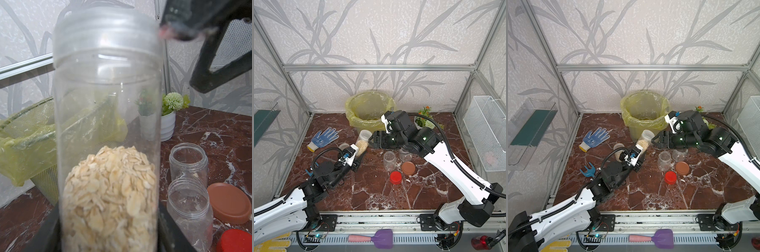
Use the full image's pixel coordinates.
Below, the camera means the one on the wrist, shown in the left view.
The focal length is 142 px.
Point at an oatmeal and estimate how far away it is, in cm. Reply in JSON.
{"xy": [109, 191], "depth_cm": 5.5}
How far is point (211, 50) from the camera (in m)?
0.11
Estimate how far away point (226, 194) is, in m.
0.32
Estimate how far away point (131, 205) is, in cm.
5.5
